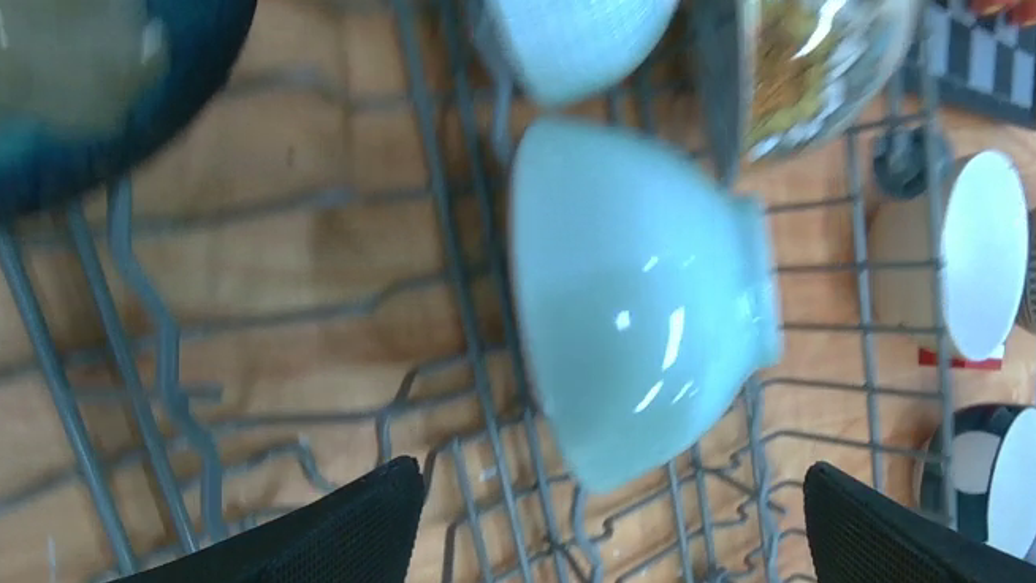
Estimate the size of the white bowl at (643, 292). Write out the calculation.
Real span ≈ 9.7 cm
Edge pixels: (625, 130), (664, 462)
Span in pixels = √((664 - 625)² + (462 - 130)²) = 334 px
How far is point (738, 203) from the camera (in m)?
0.205
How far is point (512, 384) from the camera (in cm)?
26.3
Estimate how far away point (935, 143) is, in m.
0.269
